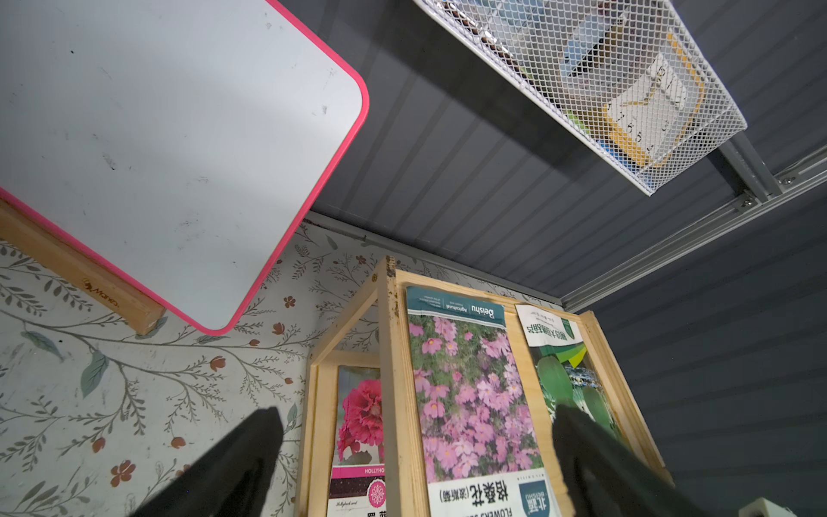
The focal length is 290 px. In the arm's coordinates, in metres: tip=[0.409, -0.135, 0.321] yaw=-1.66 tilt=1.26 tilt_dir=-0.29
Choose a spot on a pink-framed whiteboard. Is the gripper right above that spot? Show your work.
Pink-framed whiteboard: pixel (185, 113)
Where the gripper would land: (256, 499)
Gap right in the image ≈ -0.165 m
Gap up in the image ≈ 0.224 m
Image right, in the arm's axes = (cos(yaw), sin(yaw)) = (cos(-1.66), sin(-1.66)) = (-0.089, -0.996)
Image up, in the arm's axes = (-sin(yaw), cos(yaw)) = (0.996, -0.089)
Move = gap right × image right + gap up × image up = -0.165 × (-0.089, -0.996) + 0.224 × (0.996, -0.089) = (0.238, 0.144) m
New position = tip + move = (0.409, -0.135) + (0.238, 0.144) = (0.647, 0.009) m
Length of the move = √(0.238² + 0.144²) = 0.278 m
Lined up (within 0.02 m)? 0.278 ≥ 0.02, so no
